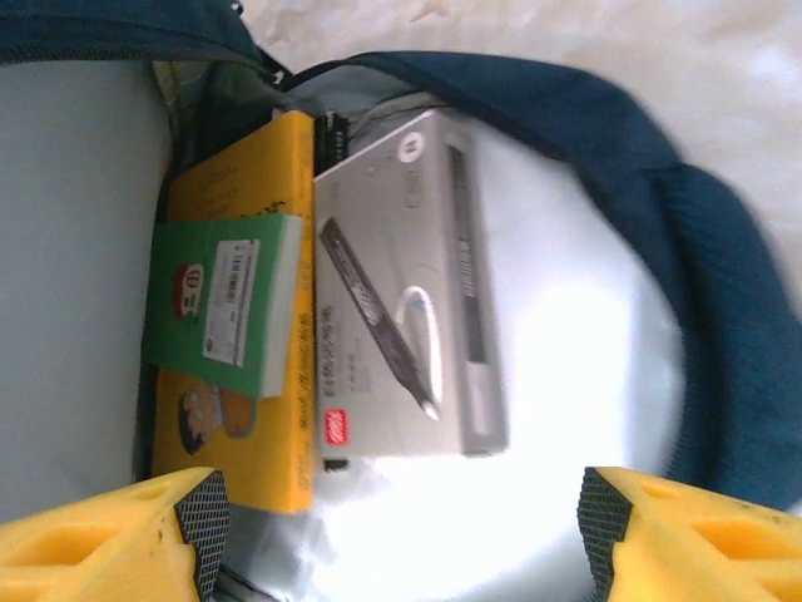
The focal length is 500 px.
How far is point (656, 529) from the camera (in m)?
0.068
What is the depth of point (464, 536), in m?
0.255
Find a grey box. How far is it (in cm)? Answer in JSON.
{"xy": [401, 289], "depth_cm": 22.1}
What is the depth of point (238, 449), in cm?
27.0
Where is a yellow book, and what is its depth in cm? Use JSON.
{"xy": [238, 176], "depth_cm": 29.6}
